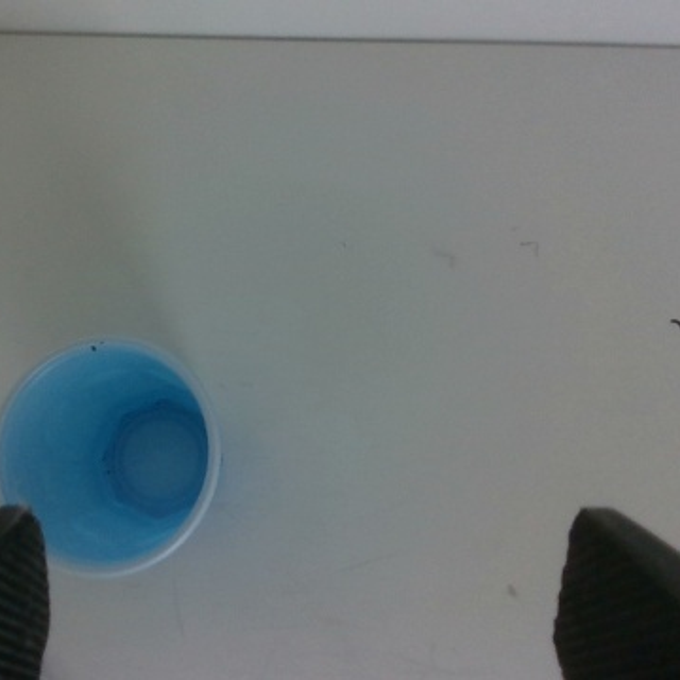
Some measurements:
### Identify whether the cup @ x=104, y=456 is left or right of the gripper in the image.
left

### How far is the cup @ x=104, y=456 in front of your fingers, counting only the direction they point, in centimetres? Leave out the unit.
19.8

